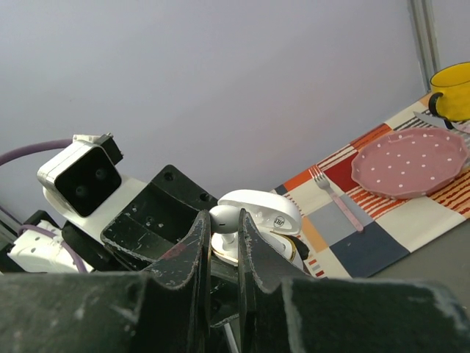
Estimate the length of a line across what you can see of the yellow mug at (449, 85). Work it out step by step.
Real size ≈ 10.8 cm
Opposite edges: (449, 67), (449, 119)
Size in the image = 119 - 67 = 52 px
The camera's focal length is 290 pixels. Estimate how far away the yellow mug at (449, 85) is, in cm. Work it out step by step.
Depth = focal length × real size / size in the image = 290 × 10.8 / 52 = 60.2 cm
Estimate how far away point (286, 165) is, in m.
0.721
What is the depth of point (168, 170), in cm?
21.7
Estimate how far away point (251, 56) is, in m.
0.603
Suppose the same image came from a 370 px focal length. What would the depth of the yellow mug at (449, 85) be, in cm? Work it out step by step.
Depth = focal length × real size / size in the image = 370 × 10.8 / 52 = 76.8 cm
